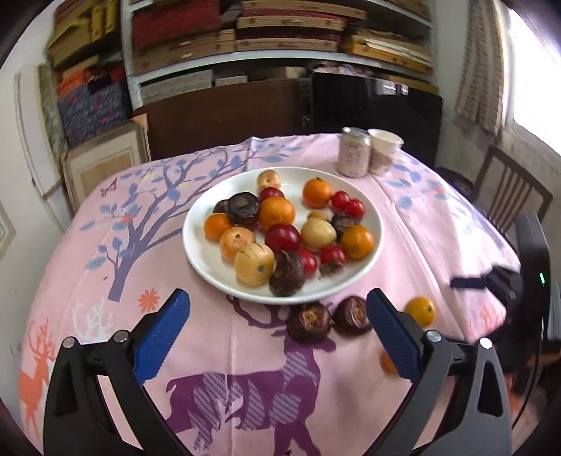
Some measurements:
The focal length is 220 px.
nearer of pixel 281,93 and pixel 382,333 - Pixel 382,333.
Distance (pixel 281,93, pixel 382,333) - 1130 millimeters.
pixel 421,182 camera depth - 368 millimeters.
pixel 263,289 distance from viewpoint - 211 millimeters.
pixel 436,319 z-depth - 178 millimeters.
